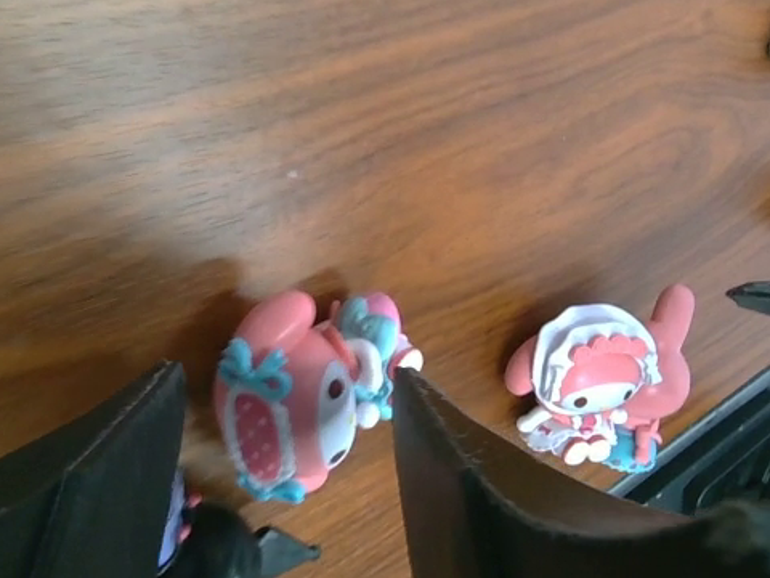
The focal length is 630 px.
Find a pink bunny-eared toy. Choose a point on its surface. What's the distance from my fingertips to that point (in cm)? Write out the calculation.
Where the fingertips would meet: at (286, 378), depth: about 14.8 cm
Pink bunny-eared toy: at (291, 373), depth: about 14.8 cm
Ahead = object depth - fingertip depth = 14.8 - 14.8 = 0.0 cm
Right of the fingertips: about 0.1 cm
Down from the fingertips: about -0.1 cm
Distance = sqrt(ahead^2 + right^2 + down^2) = sqrt(0.0^2 + 0.1^2 + (-0.1)^2) = 0.1 cm
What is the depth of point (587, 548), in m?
0.044
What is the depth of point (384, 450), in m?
0.225
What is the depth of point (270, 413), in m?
0.147
